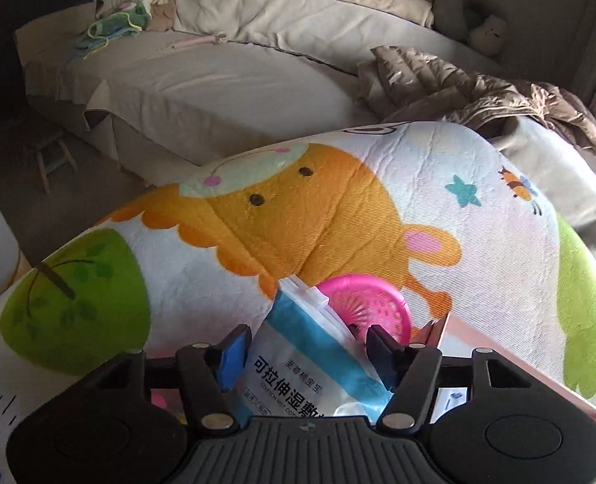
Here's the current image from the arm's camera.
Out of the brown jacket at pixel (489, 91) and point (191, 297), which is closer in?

Point (191, 297)

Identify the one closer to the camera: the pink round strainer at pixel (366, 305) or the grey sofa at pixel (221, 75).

The pink round strainer

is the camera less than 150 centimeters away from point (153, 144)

Yes

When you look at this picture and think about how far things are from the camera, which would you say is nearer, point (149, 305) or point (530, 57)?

Point (149, 305)

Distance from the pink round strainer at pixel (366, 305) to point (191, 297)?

12 centimeters

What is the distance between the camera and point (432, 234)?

28 centimeters

